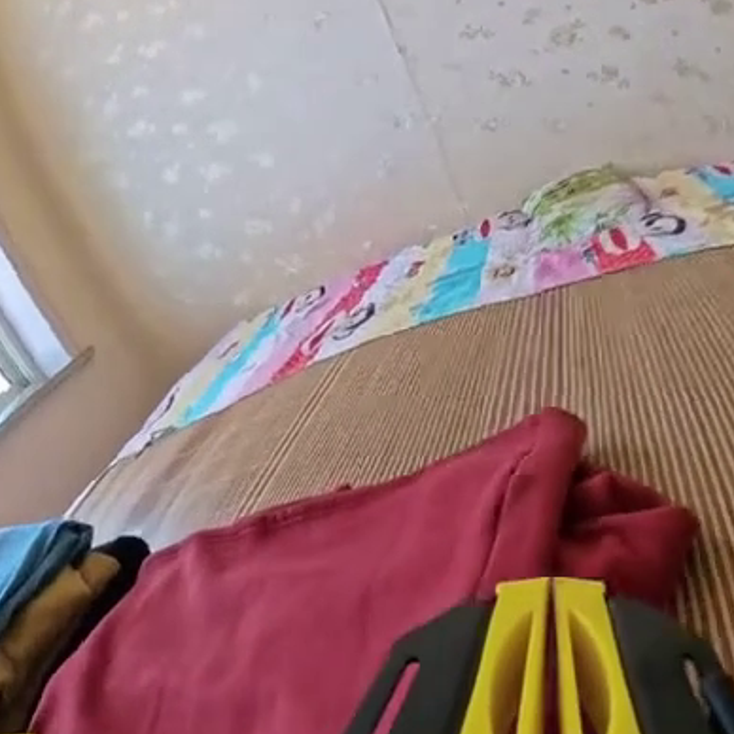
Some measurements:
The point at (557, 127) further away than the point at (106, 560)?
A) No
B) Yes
B)
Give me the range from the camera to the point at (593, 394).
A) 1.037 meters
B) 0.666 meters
B)
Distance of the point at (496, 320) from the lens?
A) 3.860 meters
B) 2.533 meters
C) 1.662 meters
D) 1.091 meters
D)
